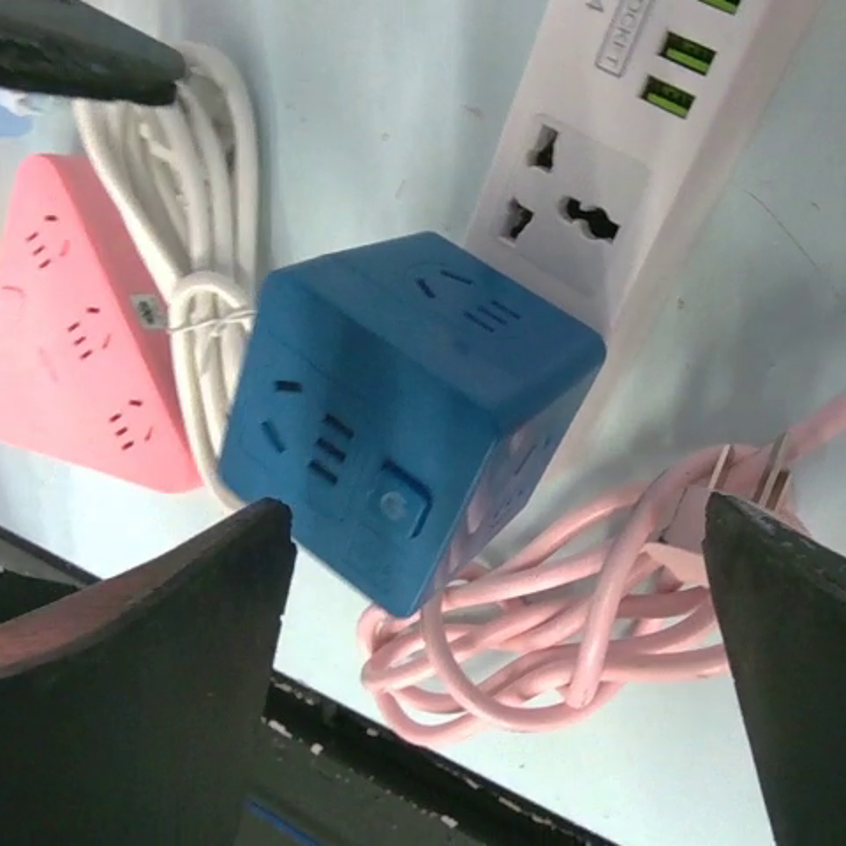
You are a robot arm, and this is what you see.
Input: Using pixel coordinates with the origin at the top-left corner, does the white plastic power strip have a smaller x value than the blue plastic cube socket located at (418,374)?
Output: no
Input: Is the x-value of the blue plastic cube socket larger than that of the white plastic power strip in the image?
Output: no
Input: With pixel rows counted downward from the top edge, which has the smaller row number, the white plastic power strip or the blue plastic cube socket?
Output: the white plastic power strip
